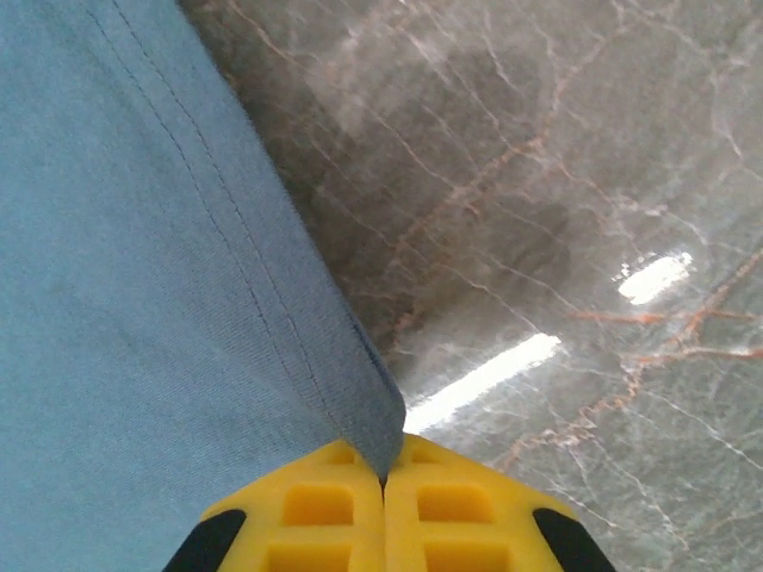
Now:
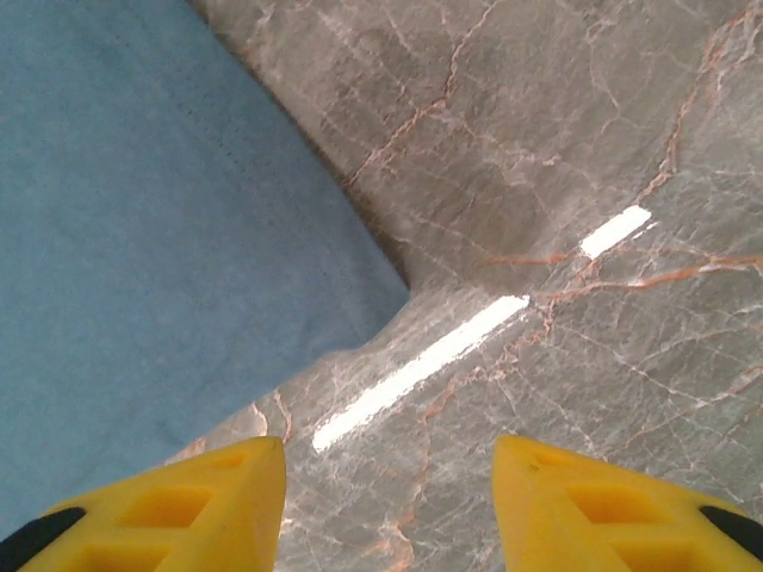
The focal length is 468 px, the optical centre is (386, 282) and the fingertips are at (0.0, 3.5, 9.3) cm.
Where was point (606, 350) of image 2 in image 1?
[698, 423]
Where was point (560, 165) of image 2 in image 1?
[666, 216]
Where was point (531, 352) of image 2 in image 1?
[610, 418]
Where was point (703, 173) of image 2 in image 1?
out of view
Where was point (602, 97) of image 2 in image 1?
[723, 143]
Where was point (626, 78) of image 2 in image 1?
[754, 123]
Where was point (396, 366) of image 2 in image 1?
[457, 422]
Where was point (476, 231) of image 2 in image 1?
[561, 283]
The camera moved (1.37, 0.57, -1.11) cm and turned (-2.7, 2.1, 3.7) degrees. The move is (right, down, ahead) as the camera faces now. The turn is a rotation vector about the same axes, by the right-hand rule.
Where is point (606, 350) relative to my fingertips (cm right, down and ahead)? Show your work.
In image 1: (698, 423)
Lens distortion: small
Corrected for the turn = (698, 423) rotated by (2.7, -2.1, -3.7) degrees = (678, 377)
Shift in x = 678 − 606 = 72 px
Pixels from centre = 678 − 386 = 292 px
Depth = (focal length × move right − pixels from centre × move ahead) / shift = (468 × 1.37 − 292 × (-1.11)) / 72 = (641.16 − (-324.12)) / 72 = 965.28 / 72 = 13.4 cm
Right of the camera = (x − centre x) × depth / focal length = (606 − 386) × 13.4 / 468 = 6.3 cm
Down from the camera = (y − centre y) × depth / focal length = (350 − 282) × 13.4 / 468 = 1.9 cm
From the fingertips = (right, down, depth) − fingertips = (6.3, 1.9, 13.4) − (0.0, 3.5, 9.3) = (6.3, -1.6, 4.1) cm
If I closed now, would that point be between the fingertips? no
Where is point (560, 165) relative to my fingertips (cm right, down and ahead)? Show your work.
In image 1: (666, 216)
Lens distortion: small
Corrected for the turn = (666, 216) rotated by (2.7, -2.1, -3.7) degrees = (640, 178)
Shift in x = 640 − 560 = 80 px
Pixels from centre = 640 − 386 = 254 px
Depth = (focal length × move right − pixels from centre × move ahead) / shift = (468 × 1.37 − 254 × (-1.11)) / 80 = (641.16 − (-281.94)) / 80 = 923.1 / 80 = 11.5 cm
Right of the camera = (x − centre x) × depth / focal length = (560 − 386) × 11.5 / 468 = 4.3 cm
Down from the camera = (y − centre y) × depth / focal length = (165 − 282) × 11.5 / 468 = -2.9 cm
From the fingertips = (right, down, depth) − fingertips = (4.3, -2.9, 11.5) − (0.0, 3.5, 9.3) = (4.3, -6.4, 2.2) cm
If I closed now, would that point be between the fingertips? no
